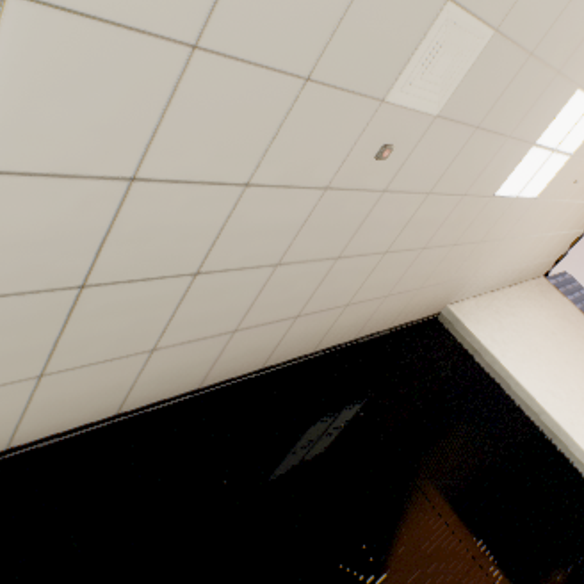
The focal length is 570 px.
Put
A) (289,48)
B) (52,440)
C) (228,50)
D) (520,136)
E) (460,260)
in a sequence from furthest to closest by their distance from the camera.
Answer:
(460,260), (520,136), (52,440), (289,48), (228,50)

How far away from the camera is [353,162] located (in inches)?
105

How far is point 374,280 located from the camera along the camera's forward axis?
394cm

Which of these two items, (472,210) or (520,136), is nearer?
(520,136)

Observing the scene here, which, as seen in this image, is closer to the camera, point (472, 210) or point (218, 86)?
point (218, 86)

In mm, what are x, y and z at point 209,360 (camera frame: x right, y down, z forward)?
(-424, 359, 3331)

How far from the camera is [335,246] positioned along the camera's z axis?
3.21 meters

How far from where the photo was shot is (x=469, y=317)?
5.67 meters

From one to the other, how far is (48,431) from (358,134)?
6.40ft

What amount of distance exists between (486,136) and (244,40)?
2.04m

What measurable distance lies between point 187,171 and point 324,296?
170cm

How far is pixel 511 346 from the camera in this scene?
5.67 metres

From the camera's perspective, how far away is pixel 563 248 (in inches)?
287

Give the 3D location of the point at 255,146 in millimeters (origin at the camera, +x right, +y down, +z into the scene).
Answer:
(-127, -564, 2198)

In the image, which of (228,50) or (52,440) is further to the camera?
(52,440)

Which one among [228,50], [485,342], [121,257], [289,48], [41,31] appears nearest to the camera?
[41,31]

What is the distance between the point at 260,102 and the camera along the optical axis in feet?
6.67

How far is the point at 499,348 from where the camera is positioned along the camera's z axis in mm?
5502

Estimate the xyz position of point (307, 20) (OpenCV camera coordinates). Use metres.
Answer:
(0.06, -0.92, 1.86)

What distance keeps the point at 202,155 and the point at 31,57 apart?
0.67m

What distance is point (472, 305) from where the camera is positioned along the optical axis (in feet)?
19.5

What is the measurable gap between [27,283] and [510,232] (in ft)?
14.0

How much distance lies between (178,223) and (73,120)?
66 centimetres
